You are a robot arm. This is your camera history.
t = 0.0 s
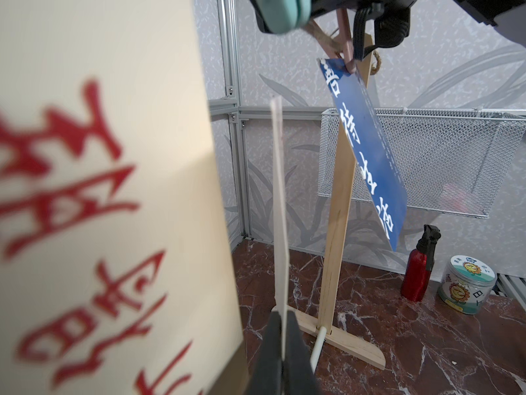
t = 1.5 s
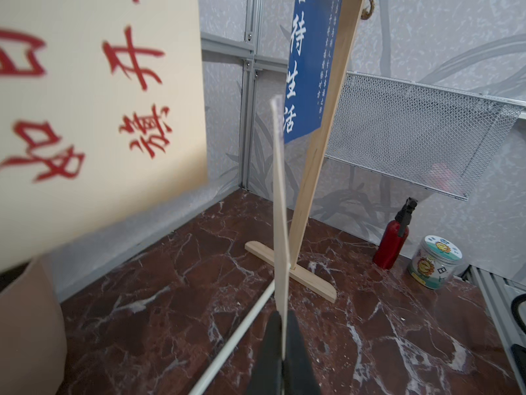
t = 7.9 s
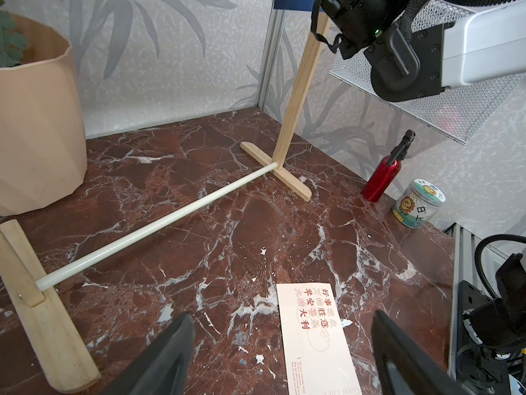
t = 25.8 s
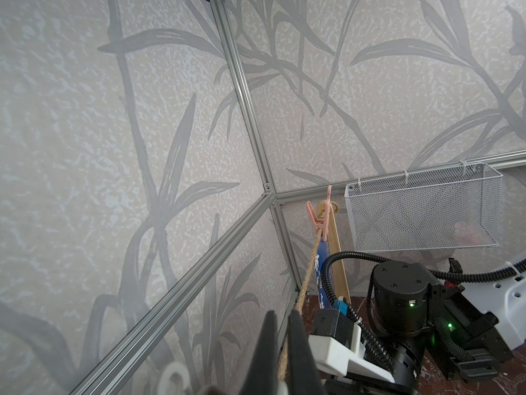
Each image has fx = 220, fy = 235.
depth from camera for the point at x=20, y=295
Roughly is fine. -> Close to 27cm.
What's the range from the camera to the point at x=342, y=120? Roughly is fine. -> It's roughly 64cm from the lens.
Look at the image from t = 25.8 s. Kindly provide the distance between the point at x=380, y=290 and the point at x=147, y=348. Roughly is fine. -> I'd say 33cm.
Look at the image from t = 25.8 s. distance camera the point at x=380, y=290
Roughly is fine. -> The depth is 25cm.
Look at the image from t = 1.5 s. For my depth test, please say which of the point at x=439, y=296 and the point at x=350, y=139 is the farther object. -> That's the point at x=350, y=139.
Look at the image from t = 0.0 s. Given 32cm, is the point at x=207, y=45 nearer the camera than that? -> No
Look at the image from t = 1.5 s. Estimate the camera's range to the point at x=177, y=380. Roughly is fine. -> Depth: 31cm.
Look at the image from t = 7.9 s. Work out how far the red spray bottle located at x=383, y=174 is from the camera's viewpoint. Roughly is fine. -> That's 51cm.
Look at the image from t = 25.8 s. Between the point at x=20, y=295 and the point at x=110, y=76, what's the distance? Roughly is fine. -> Approximately 30cm.
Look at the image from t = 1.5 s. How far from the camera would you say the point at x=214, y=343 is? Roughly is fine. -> I'd say 36cm.
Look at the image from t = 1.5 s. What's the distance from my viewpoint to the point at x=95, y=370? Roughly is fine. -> Around 32cm.
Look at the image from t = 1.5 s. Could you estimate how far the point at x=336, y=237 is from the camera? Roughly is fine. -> I'd say 60cm.
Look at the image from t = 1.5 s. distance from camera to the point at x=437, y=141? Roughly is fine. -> The depth is 49cm.
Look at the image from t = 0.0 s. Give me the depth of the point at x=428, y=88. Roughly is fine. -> The point at x=428, y=88 sits about 46cm away.
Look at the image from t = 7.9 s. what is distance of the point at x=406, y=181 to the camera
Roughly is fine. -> Depth: 62cm.
